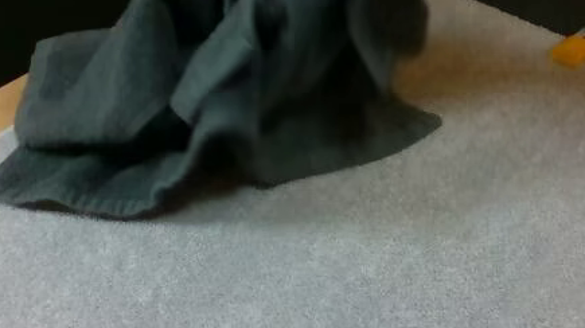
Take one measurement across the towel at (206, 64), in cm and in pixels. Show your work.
True span ~ 28.9 cm
Edge pixels: (26, 89), (424, 36)
Span in the image = sqrt((424 - 26)**2 + (89 - 36)**2) = 402 px
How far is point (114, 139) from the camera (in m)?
0.55
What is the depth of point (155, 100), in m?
0.53
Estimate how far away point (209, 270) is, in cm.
51.2
